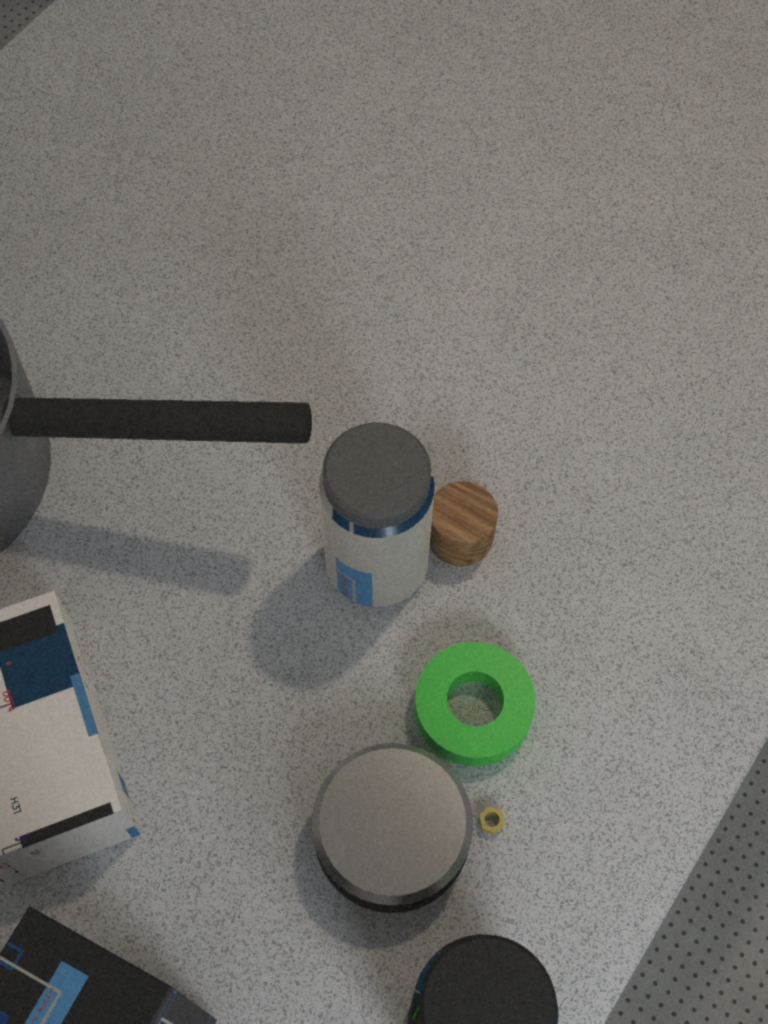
the depth at the can at (392,827)?
That's 685 millimeters.

Estimate the distance between the camera and the cylinder at (463,523).
Its depth is about 761 millimeters.

Camera distance of the point at (585,954)?
That's 691 millimeters.

From this vantage point, how far off is the jar at (376,513)?
Its depth is about 665 millimeters.

How much extra depth does the point at (205,248) have over the point at (234,982)?
203 millimeters behind.

Which one is farther, camera-wise: the point at (283,147) or the point at (73,764)?
Looks like the point at (283,147).

I need to know: is the point at (629,144) nearer the camera than the point at (435,676) is? Reply YES or NO.
NO.

Say how far the can at (392,827) is from the cylinder at (463,523).
Around 181 millimeters.

